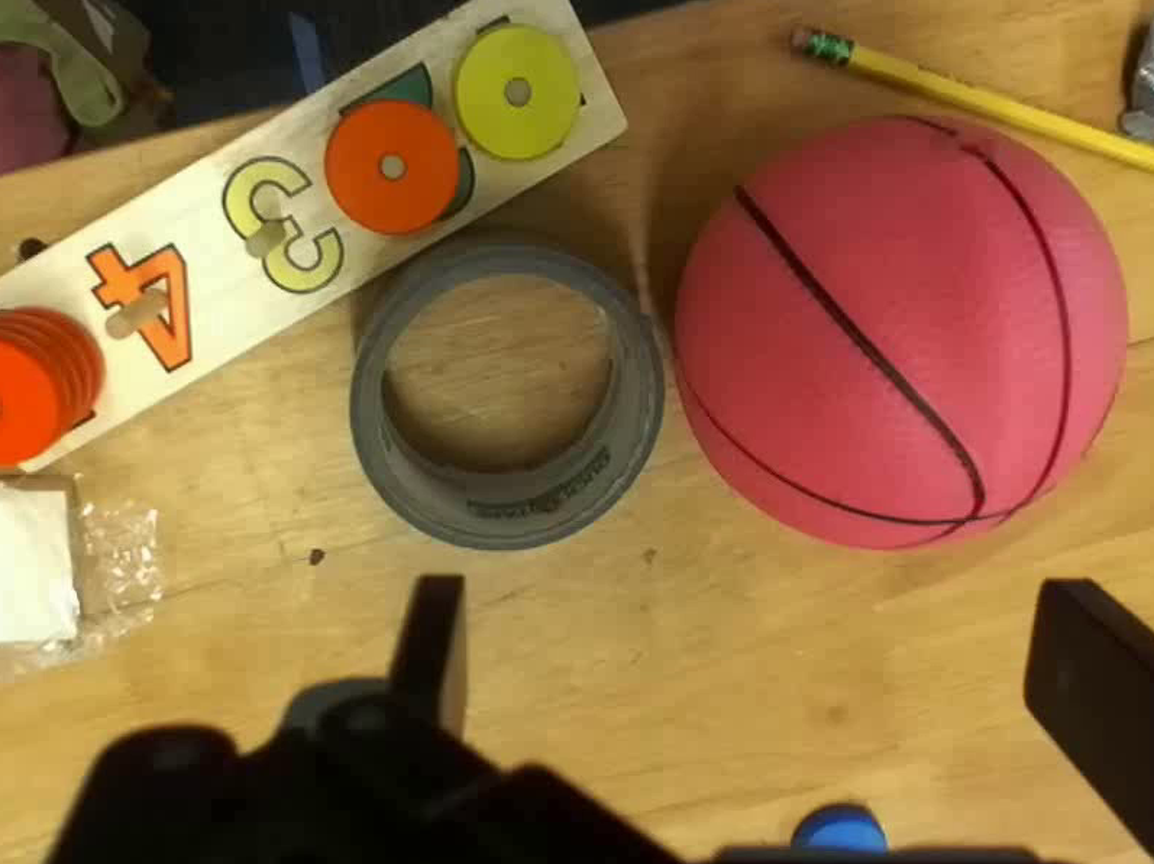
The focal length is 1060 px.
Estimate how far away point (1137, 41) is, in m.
0.34
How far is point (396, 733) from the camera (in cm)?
11.3
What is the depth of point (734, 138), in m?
0.34
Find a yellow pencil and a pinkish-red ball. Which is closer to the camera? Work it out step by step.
Yellow pencil: pixel (1038, 119), depth ≈ 33.7 cm
Pinkish-red ball: pixel (902, 335), depth ≈ 24.4 cm
Depths: 24.4 < 33.7
Answer: pinkish-red ball
